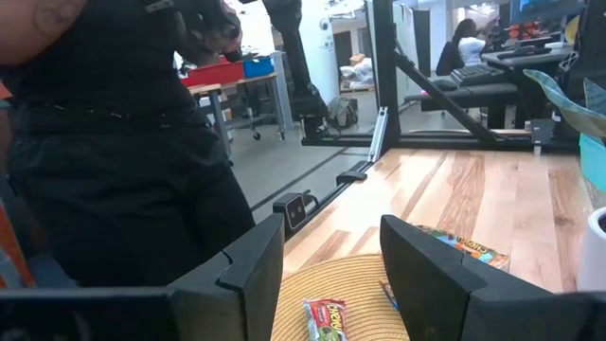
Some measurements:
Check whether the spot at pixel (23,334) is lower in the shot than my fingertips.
Yes.
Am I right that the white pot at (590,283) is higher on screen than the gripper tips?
No.
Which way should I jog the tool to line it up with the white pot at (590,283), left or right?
The answer is right.
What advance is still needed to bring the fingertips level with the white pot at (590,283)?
Looks like 126 mm.
